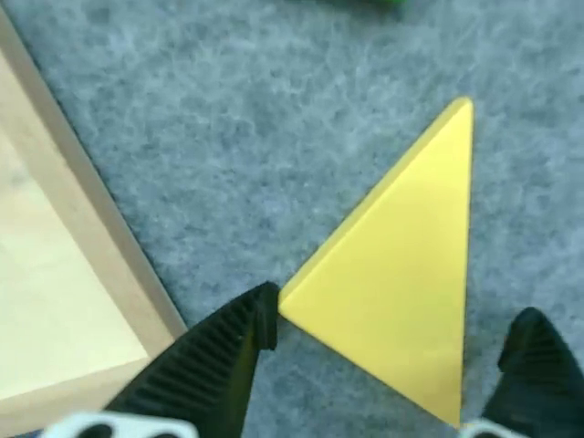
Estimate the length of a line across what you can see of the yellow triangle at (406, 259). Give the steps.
Actual size ≈ 3.7 cm
Edges: (313, 255), (465, 262)
Apparent size = √((465 − 313)² + (262 − 255)²) = 152 px
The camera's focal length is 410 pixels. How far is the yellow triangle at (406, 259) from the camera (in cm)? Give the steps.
Depth = focal length × actual size / apparent size = 410 × 3.7 / 152 = 10.0 cm
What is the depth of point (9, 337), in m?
0.12
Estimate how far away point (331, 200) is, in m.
0.10
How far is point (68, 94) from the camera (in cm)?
9.6
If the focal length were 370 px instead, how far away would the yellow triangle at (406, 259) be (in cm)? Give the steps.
Depth = focal length × actual size / apparent size = 370 × 3.7 / 152 = 9.0 cm
